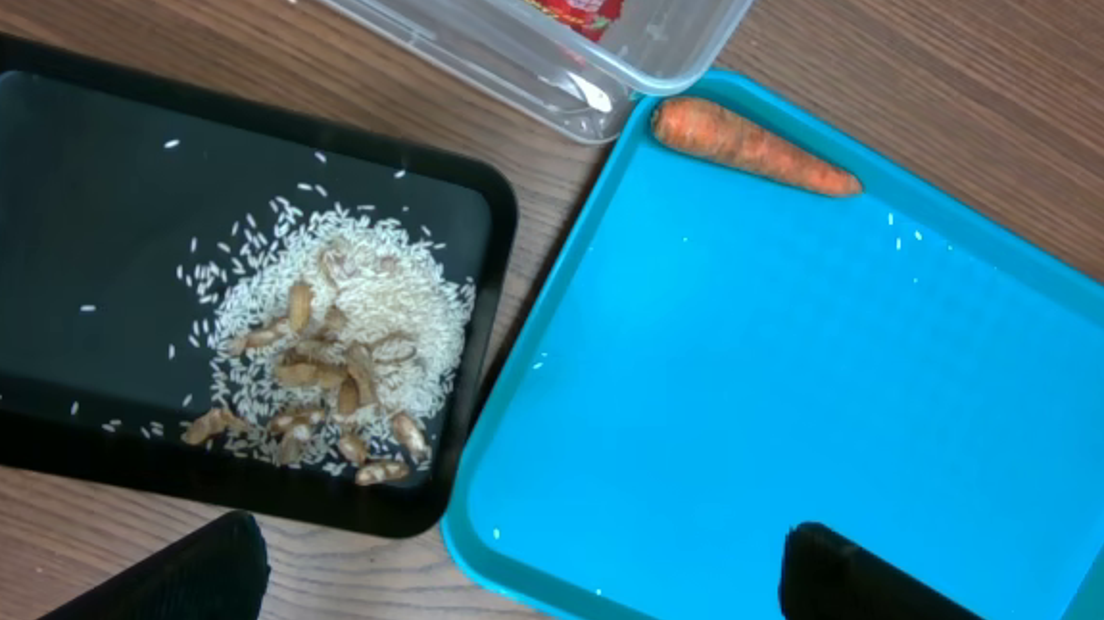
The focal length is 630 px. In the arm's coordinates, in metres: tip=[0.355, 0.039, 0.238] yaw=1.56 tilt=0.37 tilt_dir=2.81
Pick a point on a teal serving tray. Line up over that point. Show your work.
Teal serving tray: at (803, 356)
Spot straight below the gripper: (468, 342)
Error right in the picture: about 0.189 m
Error up in the picture: about -0.009 m
Picture right, in the arm's axes = (cos(yaw), sin(yaw)) = (cos(1.56), sin(1.56)) = (0.011, 1.000)
Picture up, in the arm's axes = (-sin(yaw), cos(yaw)) = (-1.000, 0.011)
Move = error right * picture right + error up * picture up = 0.189 * (0.011, 1.000) + (-0.009) * (-1.000, 0.011) = (0.011, 0.189) m
New position = tip + move = (0.355, 0.039) + (0.011, 0.189) = (0.366, 0.228) m
Distance to move = sqrt(0.011^2 + 0.189^2) = 0.189 m
Already lined up (within 0.02 m)? 0.189 >= 0.02, so no
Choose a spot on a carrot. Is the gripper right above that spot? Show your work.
Carrot: at (701, 129)
Spot straight below the gripper: (468, 342)
Error right in the picture: about 0.112 m
Error up in the picture: about 0.108 m
Picture right, in the arm's axes = (cos(yaw), sin(yaw)) = (cos(1.56), sin(1.56)) = (0.011, 1.000)
Picture up, in the arm's axes = (-sin(yaw), cos(yaw)) = (-1.000, 0.011)
Move = error right * picture right + error up * picture up = 0.112 * (0.011, 1.000) + 0.108 * (-1.000, 0.011) = (-0.107, 0.113) m
New position = tip + move = (0.355, 0.039) + (-0.107, 0.113) = (0.248, 0.152) m
Distance to move = sqrt((-0.107)^2 + 0.113^2) = 0.156 m
Lined up (within 0.02 m)? 0.156 >= 0.02, so no
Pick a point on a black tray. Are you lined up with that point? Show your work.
Black tray: at (73, 200)
Spot straight below the gripper: (468, 342)
Error right in the picture: about -0.194 m
Error up in the picture: about 0.070 m
Picture right, in the arm's axes = (cos(yaw), sin(yaw)) = (cos(1.56), sin(1.56)) = (0.011, 1.000)
Picture up, in the arm's axes = (-sin(yaw), cos(yaw)) = (-1.000, 0.011)
Move = error right * picture right + error up * picture up = -0.194 * (0.011, 1.000) + 0.070 * (-1.000, 0.011) = (-0.072, -0.193) m
New position = tip + move = (0.355, 0.039) + (-0.072, -0.193) = (0.283, -0.154) m
Distance to move = sqrt((-0.072)^2 + (-0.193)^2) = 0.206 m
Lined up (within 0.02 m)? 0.206 >= 0.02, so no
